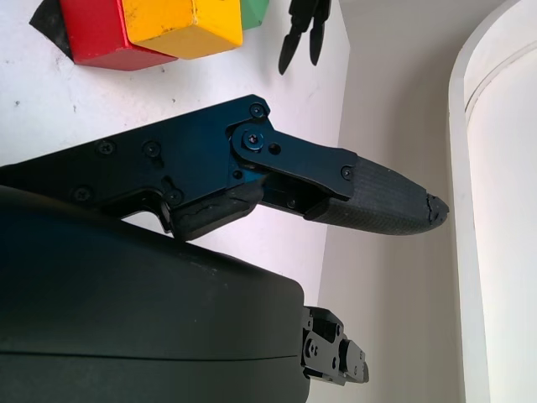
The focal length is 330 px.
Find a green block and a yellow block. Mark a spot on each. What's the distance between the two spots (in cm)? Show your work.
Green block: at (250, 16), depth ≈ 32.3 cm
Yellow block: at (179, 28), depth ≈ 16.9 cm
Offset in the image plane ≈ 9.7 cm
Depth offset = 32.3 − 16.9 = 15.4 cm
Total distance = √(offset in the image plane² + depth offset²) = √(9.7² + 15.4²) = 18.2 cm
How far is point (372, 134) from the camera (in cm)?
96.2
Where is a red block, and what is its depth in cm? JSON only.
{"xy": [99, 42], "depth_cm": 18.8}
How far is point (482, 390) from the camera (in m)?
0.493
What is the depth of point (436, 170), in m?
0.844
